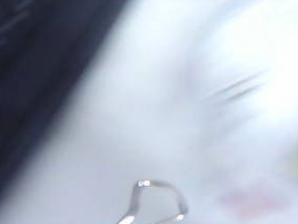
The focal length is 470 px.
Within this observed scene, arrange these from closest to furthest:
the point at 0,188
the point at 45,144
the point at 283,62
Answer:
the point at 0,188
the point at 45,144
the point at 283,62

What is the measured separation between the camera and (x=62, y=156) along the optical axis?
0.762 feet

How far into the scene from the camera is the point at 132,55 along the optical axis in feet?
0.87

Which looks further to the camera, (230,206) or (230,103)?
(230,103)

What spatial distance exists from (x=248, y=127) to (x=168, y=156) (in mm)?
43

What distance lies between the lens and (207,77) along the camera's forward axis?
0.26m

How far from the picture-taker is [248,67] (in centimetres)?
25.7

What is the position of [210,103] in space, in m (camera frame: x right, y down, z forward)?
(0.032, -0.005, 0.246)

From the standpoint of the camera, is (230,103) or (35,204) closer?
(35,204)

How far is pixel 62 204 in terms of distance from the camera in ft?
0.72

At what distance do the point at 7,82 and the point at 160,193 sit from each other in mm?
92

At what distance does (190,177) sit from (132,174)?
2.8 cm

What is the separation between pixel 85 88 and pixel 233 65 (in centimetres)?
8.1

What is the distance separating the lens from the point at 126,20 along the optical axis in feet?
0.91

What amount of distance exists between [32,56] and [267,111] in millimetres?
123

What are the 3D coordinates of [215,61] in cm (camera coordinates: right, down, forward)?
(3.7, -2.8, 26.1)

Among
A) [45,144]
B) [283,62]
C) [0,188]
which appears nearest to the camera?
[0,188]

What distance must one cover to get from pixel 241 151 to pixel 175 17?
93mm

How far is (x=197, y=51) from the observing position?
0.27 metres

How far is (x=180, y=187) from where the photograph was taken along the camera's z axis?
0.22 metres

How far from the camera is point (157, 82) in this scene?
25.4 centimetres

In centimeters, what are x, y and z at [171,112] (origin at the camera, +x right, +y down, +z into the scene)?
(1.1, 0.0, 24.4)
